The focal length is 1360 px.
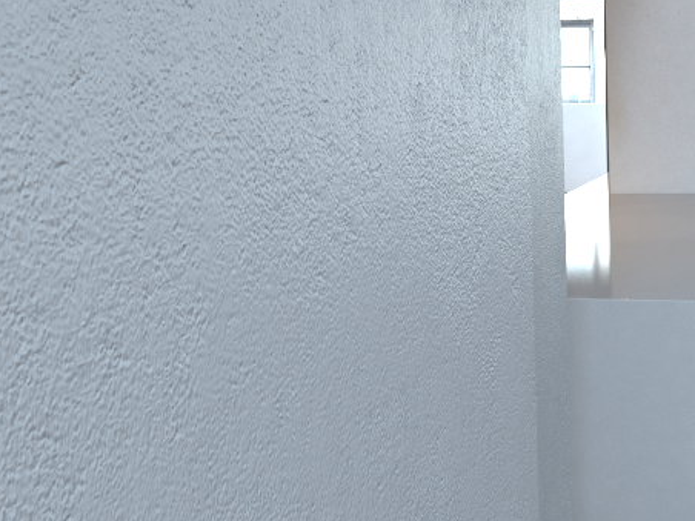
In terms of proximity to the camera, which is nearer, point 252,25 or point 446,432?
point 252,25

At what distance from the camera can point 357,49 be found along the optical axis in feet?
1.62

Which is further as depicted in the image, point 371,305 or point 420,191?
point 420,191

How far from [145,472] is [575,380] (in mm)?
2534

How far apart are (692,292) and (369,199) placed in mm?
2416

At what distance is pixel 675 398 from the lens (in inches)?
109

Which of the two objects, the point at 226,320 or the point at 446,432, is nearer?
the point at 226,320

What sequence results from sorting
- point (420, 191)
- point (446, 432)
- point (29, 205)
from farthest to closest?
point (446, 432) → point (420, 191) → point (29, 205)

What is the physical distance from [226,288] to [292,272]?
0.05 metres

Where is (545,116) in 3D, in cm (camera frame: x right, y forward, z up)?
(20, 138, 15)

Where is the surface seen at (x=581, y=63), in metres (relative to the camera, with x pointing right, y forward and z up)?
(5.53, 31.75, 4.63)

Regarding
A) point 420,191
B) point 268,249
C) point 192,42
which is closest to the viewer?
point 192,42

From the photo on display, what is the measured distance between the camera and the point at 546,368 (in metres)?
1.39

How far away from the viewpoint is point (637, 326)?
276cm

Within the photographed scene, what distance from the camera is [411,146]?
0.56m

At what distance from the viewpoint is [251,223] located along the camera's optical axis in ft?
1.33

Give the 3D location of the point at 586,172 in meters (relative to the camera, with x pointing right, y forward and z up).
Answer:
(2.83, 16.05, 1.04)

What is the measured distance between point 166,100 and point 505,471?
0.44m

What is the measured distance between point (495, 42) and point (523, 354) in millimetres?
184

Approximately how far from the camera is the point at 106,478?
33cm

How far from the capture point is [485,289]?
0.69 metres

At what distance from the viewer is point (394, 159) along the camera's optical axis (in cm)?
54

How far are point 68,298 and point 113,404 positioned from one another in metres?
0.03
